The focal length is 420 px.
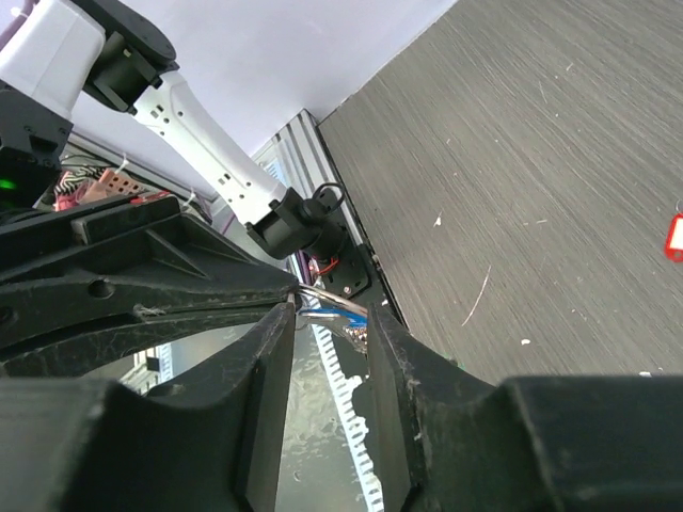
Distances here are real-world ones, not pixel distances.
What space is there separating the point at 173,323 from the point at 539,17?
0.625m

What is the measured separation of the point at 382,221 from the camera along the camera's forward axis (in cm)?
61.4

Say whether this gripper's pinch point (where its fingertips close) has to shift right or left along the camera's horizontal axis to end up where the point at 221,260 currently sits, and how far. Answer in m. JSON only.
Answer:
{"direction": "left", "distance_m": 0.054}

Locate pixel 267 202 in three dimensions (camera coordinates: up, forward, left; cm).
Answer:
(7.3, 52.0, 8.5)

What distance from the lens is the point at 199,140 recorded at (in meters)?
0.480

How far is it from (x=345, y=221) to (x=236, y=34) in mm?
349

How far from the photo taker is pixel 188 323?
0.182 m

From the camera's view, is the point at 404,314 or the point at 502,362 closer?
the point at 502,362

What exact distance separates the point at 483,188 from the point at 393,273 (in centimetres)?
16.1

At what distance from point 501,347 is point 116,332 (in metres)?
0.401

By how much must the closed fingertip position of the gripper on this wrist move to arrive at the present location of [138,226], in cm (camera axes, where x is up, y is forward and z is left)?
(3.4, 5.2, 9.3)

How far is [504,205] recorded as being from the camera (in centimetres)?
50.9

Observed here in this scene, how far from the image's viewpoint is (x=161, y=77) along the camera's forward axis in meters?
0.444

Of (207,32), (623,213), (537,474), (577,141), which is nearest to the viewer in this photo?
(537,474)

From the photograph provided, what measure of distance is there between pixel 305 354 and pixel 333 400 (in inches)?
3.32

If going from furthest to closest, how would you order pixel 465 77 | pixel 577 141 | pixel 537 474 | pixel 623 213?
pixel 465 77
pixel 577 141
pixel 623 213
pixel 537 474

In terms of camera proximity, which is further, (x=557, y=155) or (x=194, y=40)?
(x=194, y=40)

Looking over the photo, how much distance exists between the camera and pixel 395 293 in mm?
563

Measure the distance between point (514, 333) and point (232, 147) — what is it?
0.389 metres

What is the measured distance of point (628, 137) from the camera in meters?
0.447

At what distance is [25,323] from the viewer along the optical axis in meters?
0.157

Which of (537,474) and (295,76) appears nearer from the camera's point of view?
(537,474)

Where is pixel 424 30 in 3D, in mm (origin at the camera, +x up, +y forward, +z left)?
(381, 687, -146)

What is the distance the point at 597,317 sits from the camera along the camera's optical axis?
0.414 metres

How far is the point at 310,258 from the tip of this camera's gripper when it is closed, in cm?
54.2

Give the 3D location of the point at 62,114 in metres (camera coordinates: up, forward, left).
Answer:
(0.115, 0.327, 0.216)

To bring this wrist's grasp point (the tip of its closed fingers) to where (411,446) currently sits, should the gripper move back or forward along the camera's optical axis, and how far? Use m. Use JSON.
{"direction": "back", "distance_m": 0.091}
